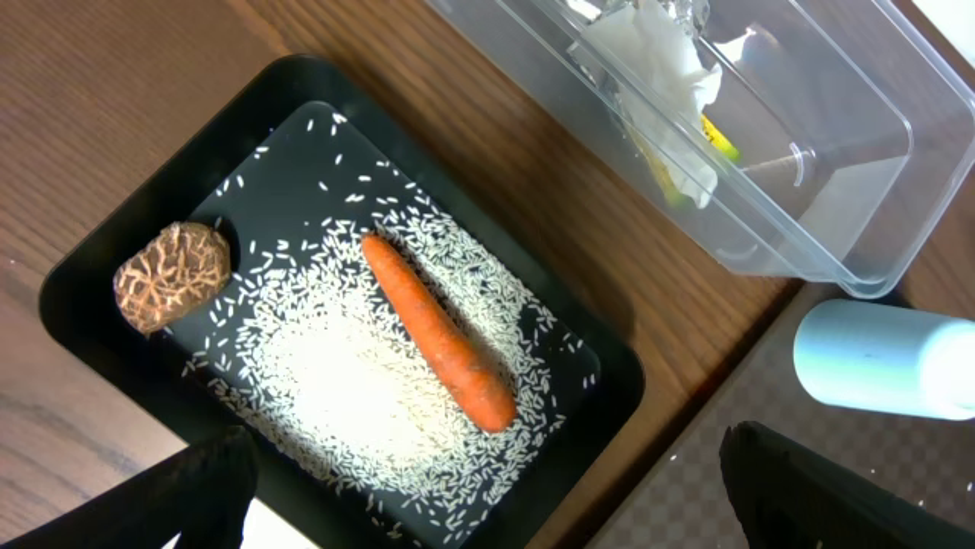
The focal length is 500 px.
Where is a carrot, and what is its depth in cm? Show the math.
Position in the image: (468, 378)
Edges: (363, 236), (507, 428)
Span in pixels = √((507 − 363)² + (428 − 236)²) = 240 px
True span ≈ 13.7 cm
Depth = focal length × true span ÷ span in pixels = 500 × 13.7 ÷ 240 = 28.5 cm
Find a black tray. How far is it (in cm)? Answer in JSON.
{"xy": [137, 360], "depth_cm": 26.6}
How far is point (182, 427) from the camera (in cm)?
25.0
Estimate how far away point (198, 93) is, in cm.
27.9
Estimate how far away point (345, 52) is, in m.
0.29
